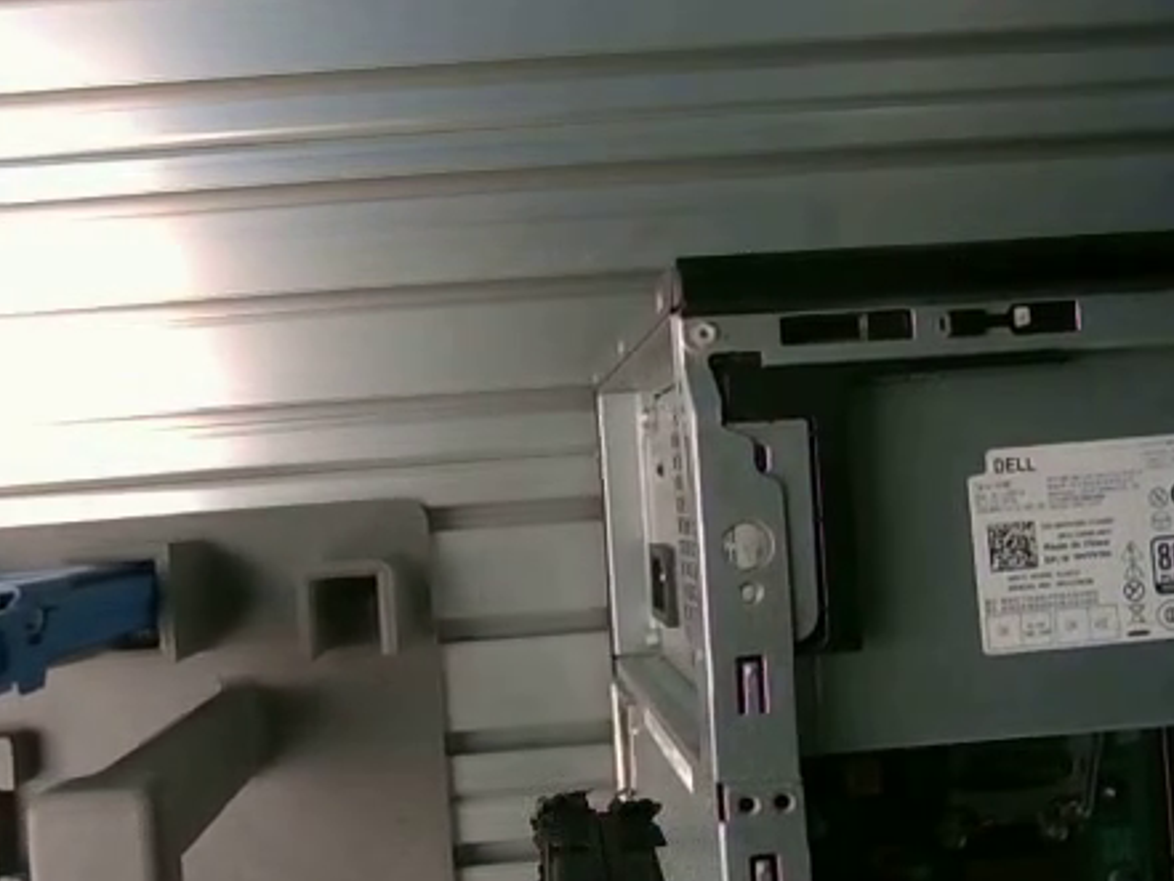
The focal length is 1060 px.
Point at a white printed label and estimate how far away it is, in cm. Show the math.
Position in the image: (1156, 536)
Edges: (1146, 436), (1165, 638)
Size in pixels = √((1165 − 1146)² + (638 − 436)²) = 203 px
Physical size ≈ 4.2 cm
Depth = focal length × physical size ÷ size in pixels = 1060 × 4.2 ÷ 203 = 21.9 cm
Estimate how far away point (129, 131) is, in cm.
37.2
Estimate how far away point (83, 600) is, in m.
0.274
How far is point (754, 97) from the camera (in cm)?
37.6
